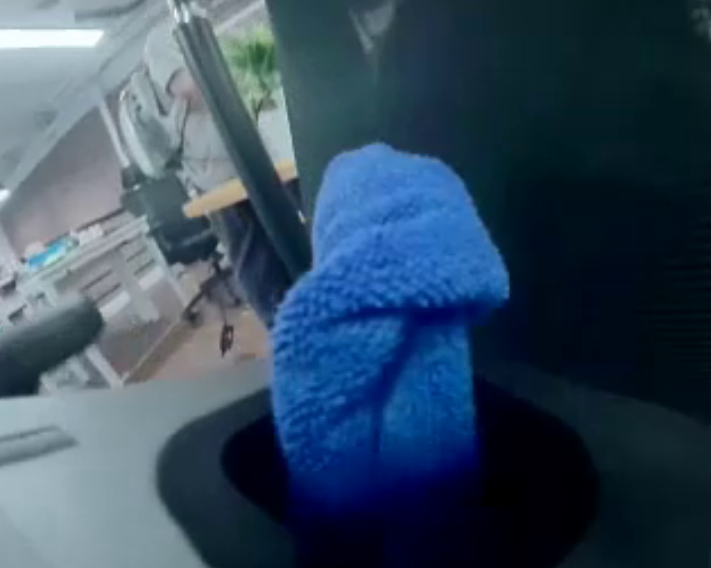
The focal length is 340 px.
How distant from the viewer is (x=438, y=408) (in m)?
0.07

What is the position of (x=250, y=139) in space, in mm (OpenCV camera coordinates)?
(-134, -172, 389)

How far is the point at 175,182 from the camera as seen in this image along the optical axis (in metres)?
2.37

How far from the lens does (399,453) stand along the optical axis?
0.07 m

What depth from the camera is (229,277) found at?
2.43m

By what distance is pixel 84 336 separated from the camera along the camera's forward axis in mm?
160

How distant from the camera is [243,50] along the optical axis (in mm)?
554

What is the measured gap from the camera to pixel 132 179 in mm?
2292

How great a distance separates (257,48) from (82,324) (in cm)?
61.4

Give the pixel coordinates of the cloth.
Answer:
(383, 326)

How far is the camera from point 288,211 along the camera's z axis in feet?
1.42

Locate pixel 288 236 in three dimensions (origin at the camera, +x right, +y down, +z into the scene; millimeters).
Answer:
(-87, -59, 444)

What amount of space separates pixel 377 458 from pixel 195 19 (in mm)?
475
